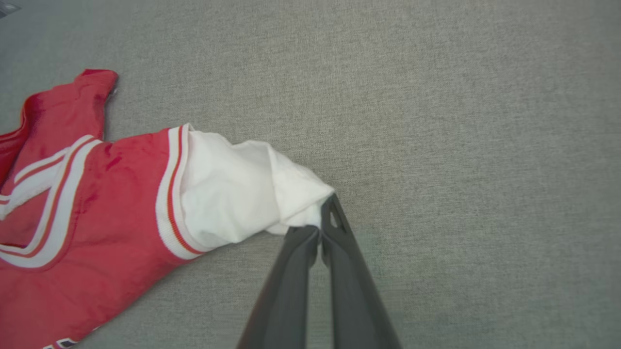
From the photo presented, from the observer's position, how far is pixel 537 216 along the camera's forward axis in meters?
0.138

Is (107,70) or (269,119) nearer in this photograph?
(269,119)

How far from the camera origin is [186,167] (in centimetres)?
14.0

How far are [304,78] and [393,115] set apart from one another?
0.069 metres

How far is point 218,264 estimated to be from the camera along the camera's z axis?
0.527 feet

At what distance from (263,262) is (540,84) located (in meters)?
0.218

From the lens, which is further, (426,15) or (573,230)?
(426,15)

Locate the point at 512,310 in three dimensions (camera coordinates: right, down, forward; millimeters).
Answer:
(118, 80, 133)

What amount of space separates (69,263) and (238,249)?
0.415ft

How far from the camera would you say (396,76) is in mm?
164

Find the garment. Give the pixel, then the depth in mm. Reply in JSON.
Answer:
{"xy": [96, 203], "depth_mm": 155}

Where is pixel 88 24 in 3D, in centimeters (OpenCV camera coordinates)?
(-22.7, -15.3, 23.1)

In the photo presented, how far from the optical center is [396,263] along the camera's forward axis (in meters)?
0.145

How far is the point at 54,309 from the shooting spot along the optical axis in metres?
0.163

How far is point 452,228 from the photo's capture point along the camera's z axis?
143mm

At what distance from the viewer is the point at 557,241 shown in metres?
0.134

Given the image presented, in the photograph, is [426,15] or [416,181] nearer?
[416,181]

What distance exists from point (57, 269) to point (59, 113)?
0.132 metres
